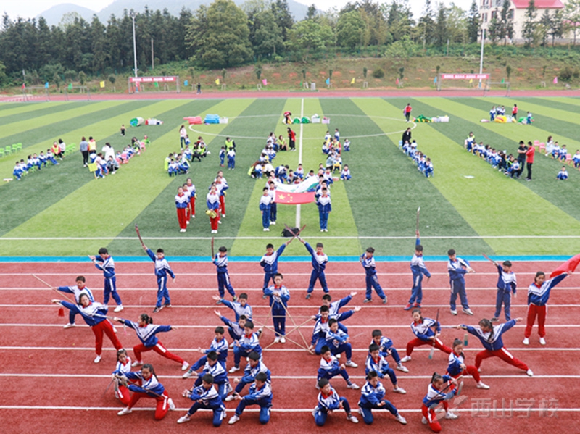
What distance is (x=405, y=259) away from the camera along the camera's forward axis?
667 inches

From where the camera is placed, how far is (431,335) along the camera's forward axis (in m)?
10.9

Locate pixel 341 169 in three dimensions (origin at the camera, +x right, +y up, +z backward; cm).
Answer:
(299, 276, -2859)

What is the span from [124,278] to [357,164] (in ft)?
58.2

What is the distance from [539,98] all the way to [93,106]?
55924 millimetres

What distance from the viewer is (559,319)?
1301 centimetres

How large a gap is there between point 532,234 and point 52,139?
115ft

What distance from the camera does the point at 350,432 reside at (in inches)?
360

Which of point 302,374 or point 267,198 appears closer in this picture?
point 302,374

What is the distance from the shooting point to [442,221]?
20469 mm

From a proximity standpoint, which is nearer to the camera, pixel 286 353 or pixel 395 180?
pixel 286 353

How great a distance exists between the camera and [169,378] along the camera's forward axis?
10.8 m

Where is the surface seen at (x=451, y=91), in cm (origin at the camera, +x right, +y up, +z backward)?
(2400, 1866, -7369)

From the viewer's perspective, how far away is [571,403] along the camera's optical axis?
9734mm

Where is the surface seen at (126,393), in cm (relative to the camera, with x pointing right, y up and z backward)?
(-330, -357, -1000)

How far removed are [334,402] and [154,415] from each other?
11.6 ft

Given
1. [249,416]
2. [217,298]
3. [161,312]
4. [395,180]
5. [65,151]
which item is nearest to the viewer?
[249,416]

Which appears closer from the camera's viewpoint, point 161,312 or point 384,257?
point 161,312

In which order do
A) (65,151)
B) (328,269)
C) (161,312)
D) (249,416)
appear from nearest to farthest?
(249,416), (161,312), (328,269), (65,151)

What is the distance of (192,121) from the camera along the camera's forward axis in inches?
1773

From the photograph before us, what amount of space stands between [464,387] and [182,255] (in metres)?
10.6

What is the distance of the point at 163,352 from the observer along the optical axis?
1091 cm

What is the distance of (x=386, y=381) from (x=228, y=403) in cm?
336
